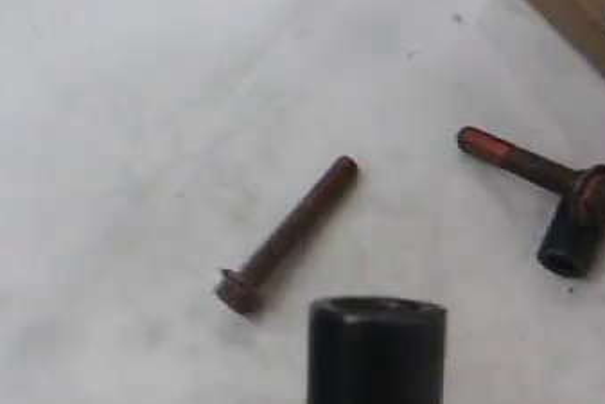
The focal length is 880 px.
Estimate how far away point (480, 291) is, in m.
0.333
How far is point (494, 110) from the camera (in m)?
0.362
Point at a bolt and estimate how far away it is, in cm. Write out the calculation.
Pixel: (237, 288)
Edge pixels: (228, 306), (336, 160)
Size in pixels = sqrt((336 - 228)^2 + (306 - 160)^2) = 182 px
Physical size: about 7.5 cm
Distance from the camera = focal length * physical size / size in pixels = 880 * 7.5 / 182 = 36.3 cm
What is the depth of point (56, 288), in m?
0.379
